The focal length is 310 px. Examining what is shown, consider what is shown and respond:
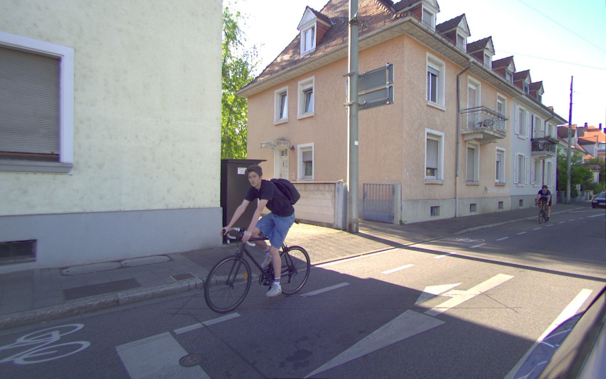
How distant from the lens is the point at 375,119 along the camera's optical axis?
13.1 metres

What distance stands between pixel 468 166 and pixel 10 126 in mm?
17178

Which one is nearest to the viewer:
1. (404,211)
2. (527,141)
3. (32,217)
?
(32,217)

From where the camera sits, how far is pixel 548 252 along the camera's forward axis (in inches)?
290

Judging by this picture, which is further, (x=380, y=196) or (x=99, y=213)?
(x=380, y=196)

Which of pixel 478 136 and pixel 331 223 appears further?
pixel 478 136

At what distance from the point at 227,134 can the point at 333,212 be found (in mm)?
20215

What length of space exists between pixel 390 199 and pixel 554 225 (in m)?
7.05

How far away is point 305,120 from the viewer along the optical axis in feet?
54.1

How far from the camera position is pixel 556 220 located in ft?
48.8

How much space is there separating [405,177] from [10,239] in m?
11.4

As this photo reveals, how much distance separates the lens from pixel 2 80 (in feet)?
16.3

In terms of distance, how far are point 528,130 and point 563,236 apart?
1569 centimetres

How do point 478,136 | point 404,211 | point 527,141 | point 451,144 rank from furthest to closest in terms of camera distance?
point 527,141
point 478,136
point 451,144
point 404,211

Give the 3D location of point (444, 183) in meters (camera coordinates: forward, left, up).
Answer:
(14.32, -6.65, 0.10)

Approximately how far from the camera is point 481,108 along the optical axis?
1478 centimetres

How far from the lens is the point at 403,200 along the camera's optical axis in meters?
12.1

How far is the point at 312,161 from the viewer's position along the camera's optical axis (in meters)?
16.0

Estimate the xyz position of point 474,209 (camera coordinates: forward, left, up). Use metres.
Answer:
(16.68, -9.36, -1.19)

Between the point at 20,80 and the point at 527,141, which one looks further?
the point at 527,141

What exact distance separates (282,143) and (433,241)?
35.6ft

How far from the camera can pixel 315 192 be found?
10870 mm

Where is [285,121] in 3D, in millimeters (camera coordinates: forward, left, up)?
(17751, 771, 3528)
